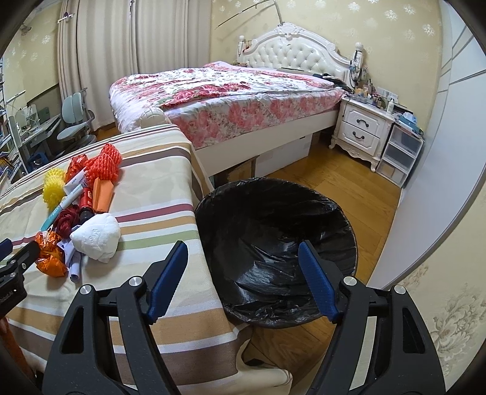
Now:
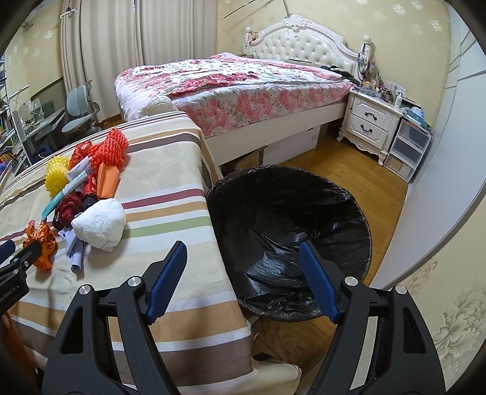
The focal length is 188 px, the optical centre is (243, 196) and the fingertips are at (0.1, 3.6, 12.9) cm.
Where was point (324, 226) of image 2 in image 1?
[312, 236]
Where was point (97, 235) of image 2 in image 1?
[94, 247]
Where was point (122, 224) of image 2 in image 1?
[117, 238]
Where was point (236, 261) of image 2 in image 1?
[226, 271]
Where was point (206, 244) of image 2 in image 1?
[194, 256]
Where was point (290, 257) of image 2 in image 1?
[279, 267]
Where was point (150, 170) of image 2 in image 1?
[143, 184]
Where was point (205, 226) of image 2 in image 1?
[194, 239]
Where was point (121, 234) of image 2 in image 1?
[116, 246]
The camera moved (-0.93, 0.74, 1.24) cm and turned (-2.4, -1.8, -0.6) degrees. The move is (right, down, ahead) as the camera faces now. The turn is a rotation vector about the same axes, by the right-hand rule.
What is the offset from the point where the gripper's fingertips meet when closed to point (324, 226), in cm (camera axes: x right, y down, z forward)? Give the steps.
Same point in image 1: (312, 236)
Lens distortion: small
Corrected for the turn = (312, 236) rotated by (2.4, 1.8, 0.6) degrees = (318, 229)
Parallax in x = 318 - 324 = -6 px, too small to triangulate
Depth by eye: about 33.9 cm
Right of the camera: about 15.8 cm
Down from the camera: about 5.9 cm
Offset = (right, down, depth) - fingertips = (15.8, 5.9, 33.9) - (0.1, 3.6, 12.9) = (15.7, 2.3, 21.0) cm
Between the fingers? no
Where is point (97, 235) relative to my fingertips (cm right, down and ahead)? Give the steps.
Same point in image 1: (94, 247)
Lens distortion: too large to triangulate
Depth by eye: about 12.5 cm
Right of the camera: about -12.8 cm
Down from the camera: about 3.4 cm
Offset = (right, down, depth) - fingertips = (-12.8, 3.4, 12.5) - (0.1, 3.6, 12.9) = (-12.9, -0.2, -0.4) cm
Between the fingers? no
